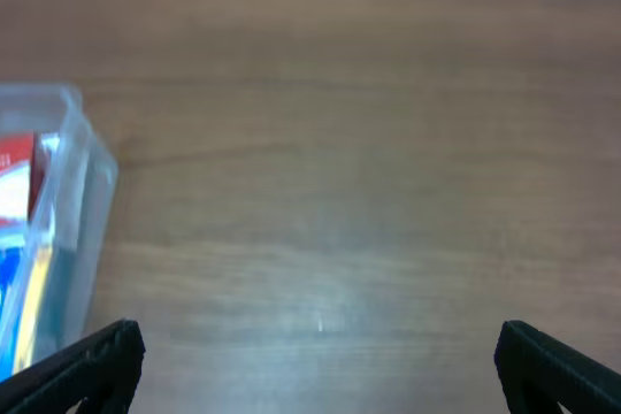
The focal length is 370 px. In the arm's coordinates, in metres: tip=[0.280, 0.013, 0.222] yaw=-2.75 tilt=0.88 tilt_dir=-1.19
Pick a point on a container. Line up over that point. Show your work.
Container: pixel (32, 257)
Where the gripper would land: (311, 372)
Gap right in the image: about -0.239 m
Gap up in the image: about 0.087 m
Image right, in the arm's axes = (cos(yaw), sin(yaw)) = (cos(-2.75), sin(-2.75)) = (-0.924, -0.382)
Image up, in the arm's axes = (-sin(yaw), cos(yaw)) = (0.382, -0.924)
Move = gap right * image right + gap up * image up = -0.239 * (-0.924, -0.382) + 0.087 * (0.382, -0.924) = (0.254, 0.011) m
New position = tip + move = (0.280, 0.013) + (0.254, 0.011) = (0.534, 0.024) m
Distance to move = sqrt(0.254^2 + 0.011^2) = 0.254 m
Lined up before the move (within 0.02 m)? 0.254 >= 0.02, so no
